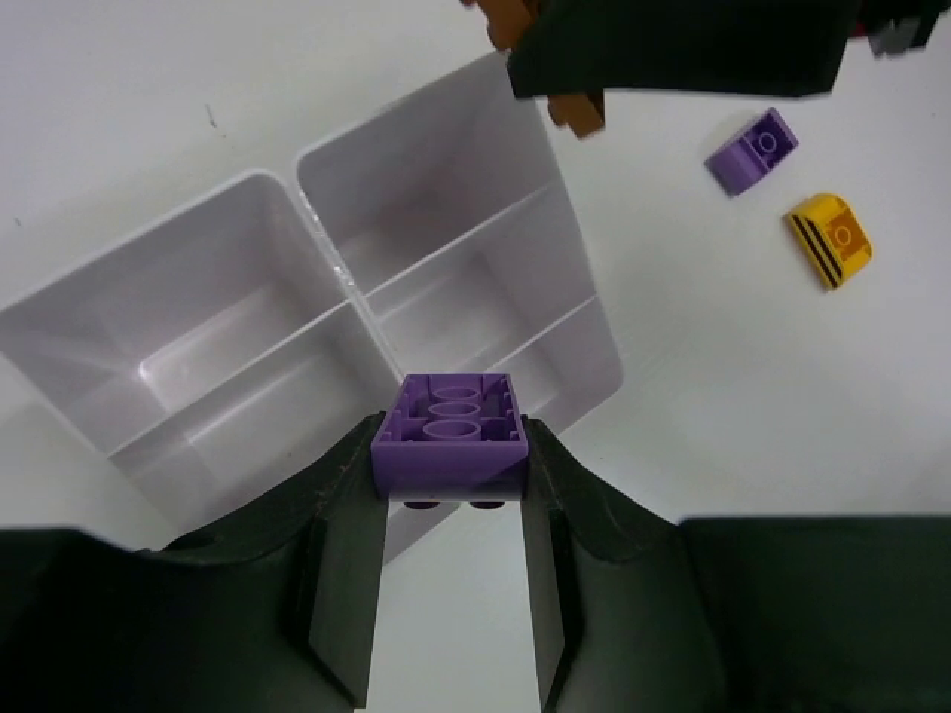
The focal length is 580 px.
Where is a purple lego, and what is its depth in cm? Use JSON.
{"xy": [450, 441], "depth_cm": 12.2}
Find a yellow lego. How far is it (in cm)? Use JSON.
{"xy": [837, 245], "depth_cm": 39.6}
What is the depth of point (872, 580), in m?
0.03
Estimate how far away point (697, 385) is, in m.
0.38
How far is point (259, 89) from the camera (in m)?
0.32
